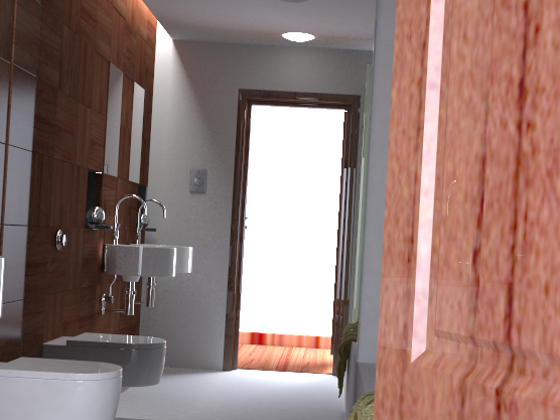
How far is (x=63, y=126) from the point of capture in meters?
3.88

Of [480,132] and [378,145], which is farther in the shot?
[378,145]

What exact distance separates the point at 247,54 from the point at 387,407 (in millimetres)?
2919

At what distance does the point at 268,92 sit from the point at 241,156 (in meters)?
0.30

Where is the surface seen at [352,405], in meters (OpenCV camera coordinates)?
(0.31, 0.83, 3.77)

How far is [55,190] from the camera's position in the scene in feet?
12.7

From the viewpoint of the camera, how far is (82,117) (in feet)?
12.7

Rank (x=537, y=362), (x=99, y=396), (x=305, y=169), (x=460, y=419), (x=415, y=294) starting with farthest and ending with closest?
1. (x=305, y=169)
2. (x=99, y=396)
3. (x=415, y=294)
4. (x=460, y=419)
5. (x=537, y=362)

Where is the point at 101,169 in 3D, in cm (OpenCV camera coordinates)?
(-76, -17, 386)

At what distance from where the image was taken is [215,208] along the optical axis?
12.6ft

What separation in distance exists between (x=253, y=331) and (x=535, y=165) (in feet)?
9.92

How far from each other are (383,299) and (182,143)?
9.25 ft

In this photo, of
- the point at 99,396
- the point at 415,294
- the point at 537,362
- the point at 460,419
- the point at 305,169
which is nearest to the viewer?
the point at 537,362

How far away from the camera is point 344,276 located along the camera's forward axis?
379 centimetres

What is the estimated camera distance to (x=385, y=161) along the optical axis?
150 inches

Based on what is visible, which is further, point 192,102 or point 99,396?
point 192,102

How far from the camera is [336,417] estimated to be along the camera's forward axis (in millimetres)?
3772

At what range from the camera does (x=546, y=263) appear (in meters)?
0.83

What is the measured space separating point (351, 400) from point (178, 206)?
110 cm

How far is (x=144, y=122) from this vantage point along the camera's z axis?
3.86m

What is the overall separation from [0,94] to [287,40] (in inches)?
46.9

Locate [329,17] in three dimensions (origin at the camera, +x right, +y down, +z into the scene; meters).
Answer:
(0.21, -0.82, 3.83)

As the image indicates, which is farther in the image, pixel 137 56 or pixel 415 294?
pixel 137 56
